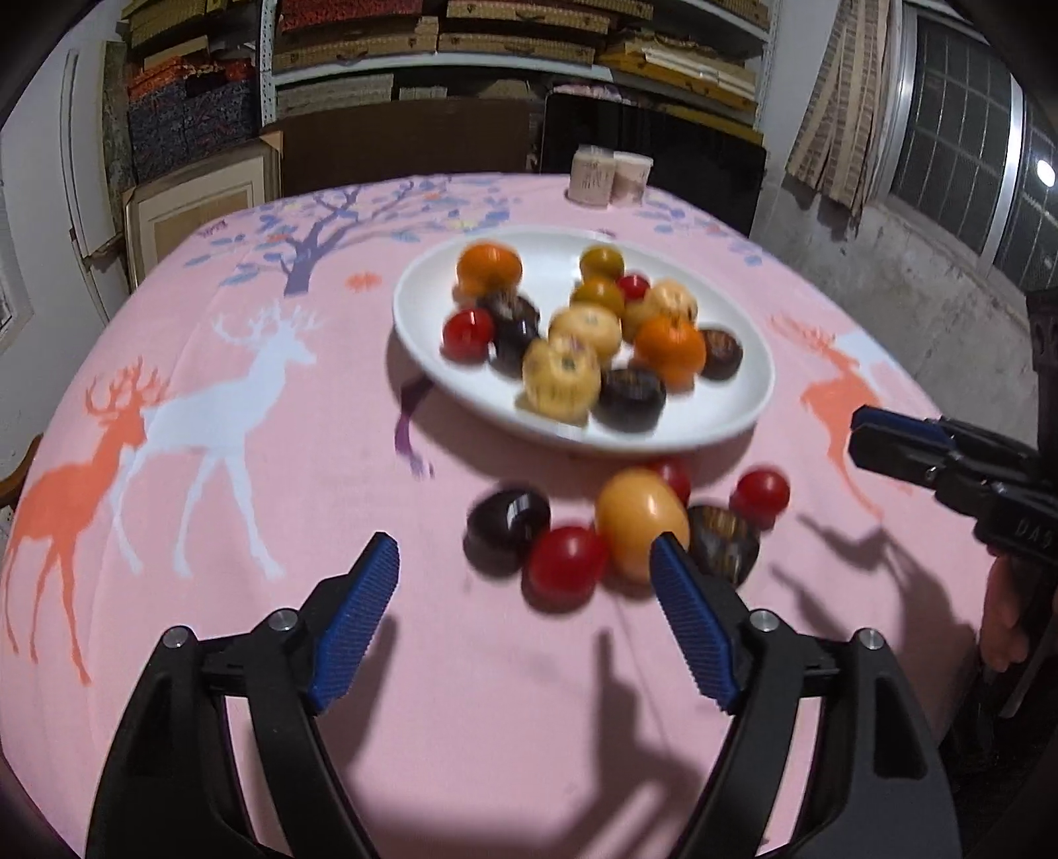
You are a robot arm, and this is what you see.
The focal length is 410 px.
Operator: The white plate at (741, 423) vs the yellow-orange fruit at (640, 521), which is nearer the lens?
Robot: The yellow-orange fruit, I think.
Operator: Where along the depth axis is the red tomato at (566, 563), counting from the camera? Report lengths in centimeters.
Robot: Roughly 14.1 cm.
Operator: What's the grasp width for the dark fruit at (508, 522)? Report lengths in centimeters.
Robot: Around 2.8 cm, I'd say.
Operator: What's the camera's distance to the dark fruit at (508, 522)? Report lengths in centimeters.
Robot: Close to 15.1 cm.
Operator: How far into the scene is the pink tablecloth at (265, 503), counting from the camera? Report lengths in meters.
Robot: The depth is 0.165 m.
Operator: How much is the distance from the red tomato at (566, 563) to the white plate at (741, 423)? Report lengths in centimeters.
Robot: Just about 11.8 cm.
